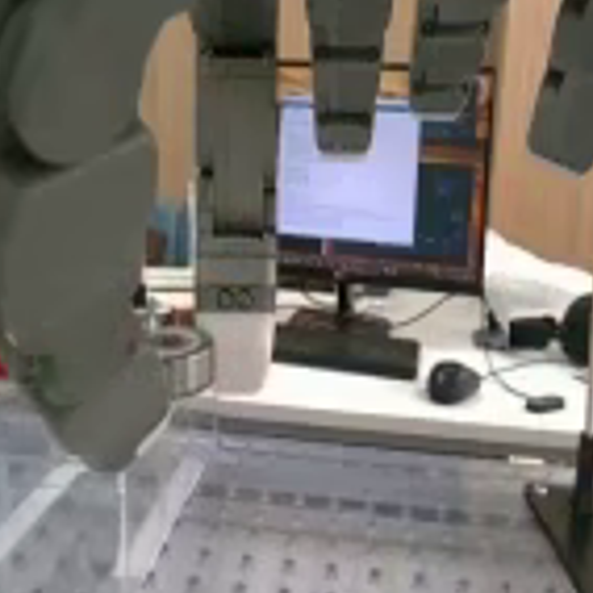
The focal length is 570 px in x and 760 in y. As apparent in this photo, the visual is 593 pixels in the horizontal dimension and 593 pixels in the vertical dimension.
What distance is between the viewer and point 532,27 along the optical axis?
2309 millimetres

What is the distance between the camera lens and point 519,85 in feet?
7.63

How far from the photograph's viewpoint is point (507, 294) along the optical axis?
1103mm

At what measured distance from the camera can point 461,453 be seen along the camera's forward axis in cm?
76.4

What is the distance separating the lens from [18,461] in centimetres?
29.0

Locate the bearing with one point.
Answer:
[190,361]

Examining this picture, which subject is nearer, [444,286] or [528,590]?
[528,590]

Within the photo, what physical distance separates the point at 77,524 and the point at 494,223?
2.31m

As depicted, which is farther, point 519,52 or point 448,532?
point 519,52

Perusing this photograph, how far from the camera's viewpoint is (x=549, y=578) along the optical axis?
0.32 metres

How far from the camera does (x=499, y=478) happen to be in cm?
43.0

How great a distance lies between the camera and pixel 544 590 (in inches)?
12.09

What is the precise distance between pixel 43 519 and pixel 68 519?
0.51 inches

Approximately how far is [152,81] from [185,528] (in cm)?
251.3

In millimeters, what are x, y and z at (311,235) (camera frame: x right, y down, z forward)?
(28, -86, 1093)

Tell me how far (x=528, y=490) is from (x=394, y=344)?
570 millimetres

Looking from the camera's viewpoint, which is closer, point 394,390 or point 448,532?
point 448,532

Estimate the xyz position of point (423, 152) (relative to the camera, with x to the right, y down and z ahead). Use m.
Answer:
(0.235, -0.199, 1.052)
